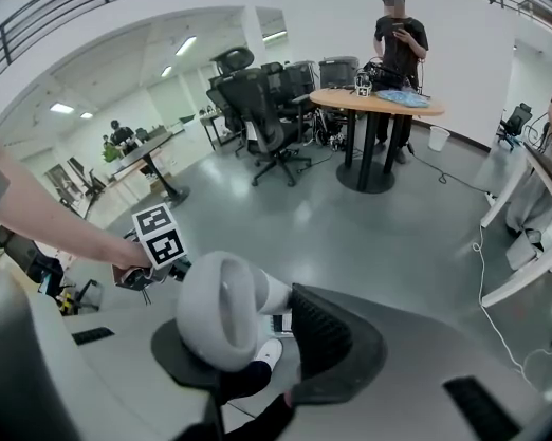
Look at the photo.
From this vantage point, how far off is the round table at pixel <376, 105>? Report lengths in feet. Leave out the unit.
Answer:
2.3
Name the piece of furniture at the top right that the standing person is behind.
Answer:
A round wooden-topped table
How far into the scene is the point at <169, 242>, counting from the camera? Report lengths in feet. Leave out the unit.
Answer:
0.8
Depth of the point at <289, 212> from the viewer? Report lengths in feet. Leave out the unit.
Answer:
4.5
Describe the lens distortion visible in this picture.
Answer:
Strong wide-angle, fisheye-style curvature
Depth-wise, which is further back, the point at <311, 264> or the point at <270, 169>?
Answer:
point at <270, 169>
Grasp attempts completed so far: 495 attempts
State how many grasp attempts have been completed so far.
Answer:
495 attempts
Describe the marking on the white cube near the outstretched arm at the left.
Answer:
It has black-and-white square fiducial marker patterns on its faces.
